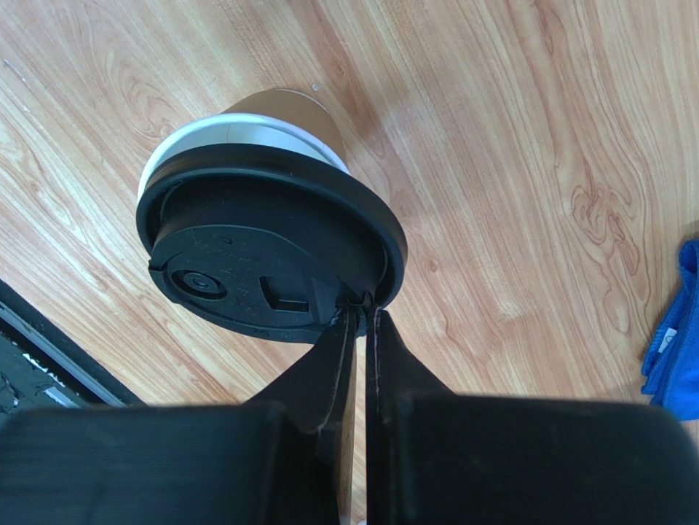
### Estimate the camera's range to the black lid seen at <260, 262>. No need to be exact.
Roughly 5 in.

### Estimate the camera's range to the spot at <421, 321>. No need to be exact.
Roughly 13 in.

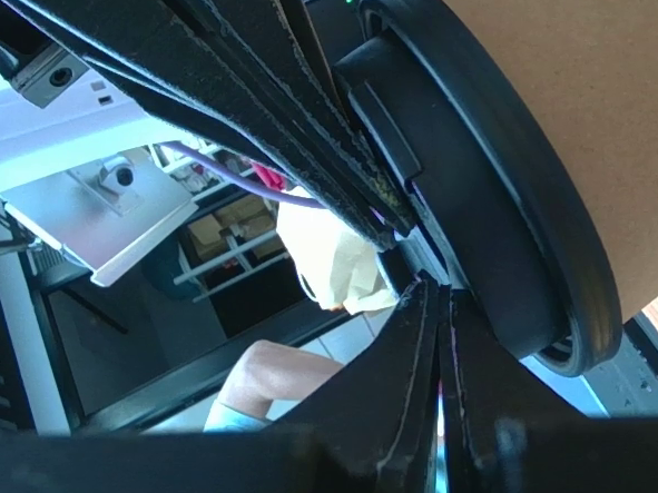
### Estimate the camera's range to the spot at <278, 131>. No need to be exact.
Roughly 6 in.

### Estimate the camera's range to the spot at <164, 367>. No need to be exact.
Roughly 206 in.

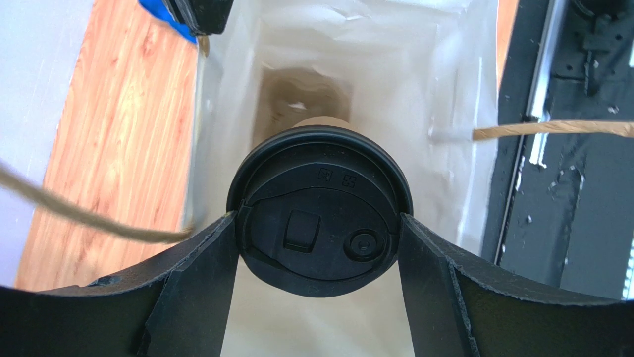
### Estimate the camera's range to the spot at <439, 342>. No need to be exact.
Roughly 4 in.

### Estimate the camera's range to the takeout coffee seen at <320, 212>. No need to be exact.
Roughly 5 in.

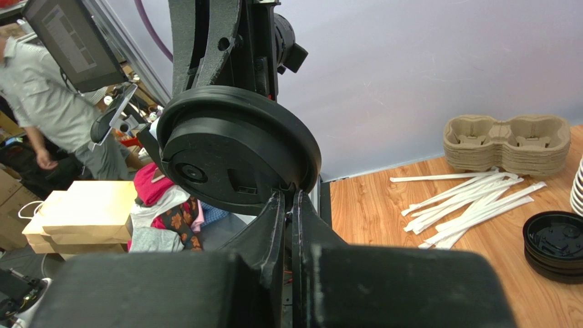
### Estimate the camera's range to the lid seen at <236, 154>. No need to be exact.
Roughly 5 in.

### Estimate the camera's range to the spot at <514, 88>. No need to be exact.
Roughly 27 in.

